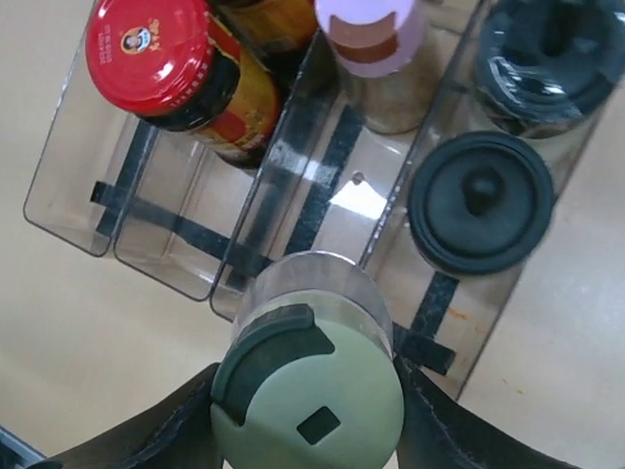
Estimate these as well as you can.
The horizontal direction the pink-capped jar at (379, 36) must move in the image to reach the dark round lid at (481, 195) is right.
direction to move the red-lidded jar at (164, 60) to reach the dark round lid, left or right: right
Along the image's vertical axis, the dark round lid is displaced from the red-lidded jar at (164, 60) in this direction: down.
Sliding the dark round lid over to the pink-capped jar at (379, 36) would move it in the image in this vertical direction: up.
